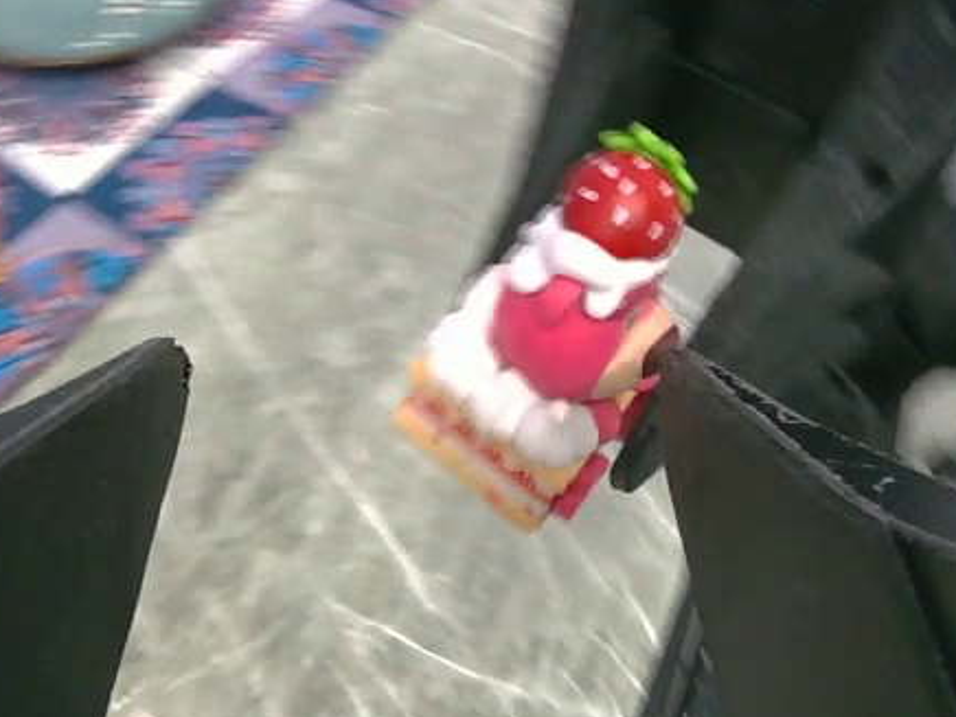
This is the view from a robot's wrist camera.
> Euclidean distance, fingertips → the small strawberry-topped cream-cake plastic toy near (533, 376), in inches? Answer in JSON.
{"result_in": 0.8}
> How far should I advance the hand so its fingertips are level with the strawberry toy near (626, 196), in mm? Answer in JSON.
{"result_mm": 16}
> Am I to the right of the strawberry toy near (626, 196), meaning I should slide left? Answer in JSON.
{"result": false}
